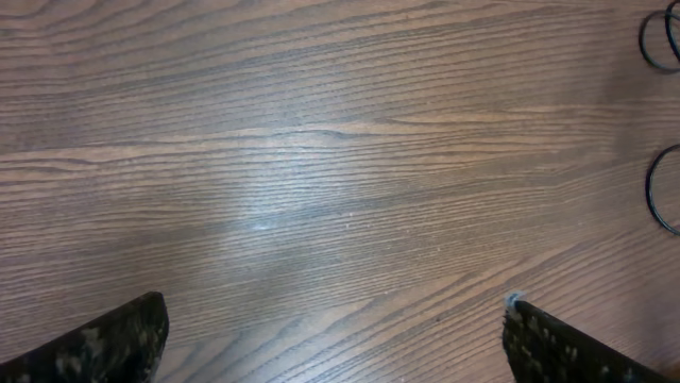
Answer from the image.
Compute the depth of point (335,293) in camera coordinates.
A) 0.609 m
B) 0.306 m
B

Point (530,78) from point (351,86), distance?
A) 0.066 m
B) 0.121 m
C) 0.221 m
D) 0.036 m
C

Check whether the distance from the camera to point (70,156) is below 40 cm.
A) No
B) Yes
B

